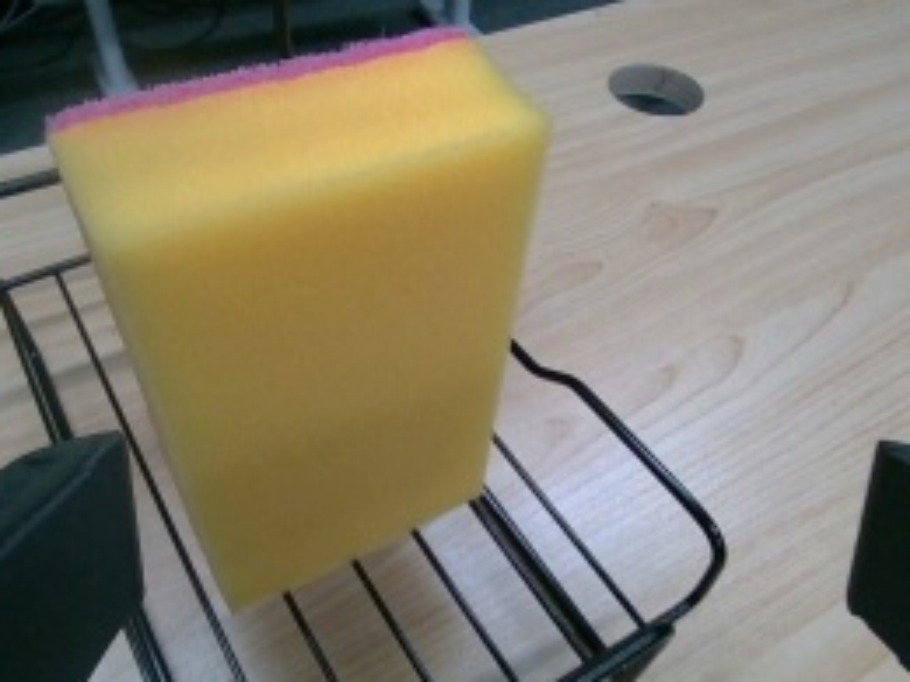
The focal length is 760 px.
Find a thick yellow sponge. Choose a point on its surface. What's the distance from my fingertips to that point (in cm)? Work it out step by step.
Where the fingertips would meet: at (481, 470), depth ≈ 11.4 cm
Thick yellow sponge: at (299, 194), depth ≈ 10.3 cm
Ahead = object depth − fingertip depth = 10.3 − 11.4 = -1.1 cm
Right of the fingertips ≈ -2.6 cm
Down from the fingertips ≈ -3.8 cm
Total distance = √(ahead² + right² + down²) = √((-1.1)² + (-2.6)² + (-3.8)²) = 4.7 cm
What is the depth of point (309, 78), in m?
0.113
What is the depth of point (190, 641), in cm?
20.8
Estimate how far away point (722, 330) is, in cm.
28.8
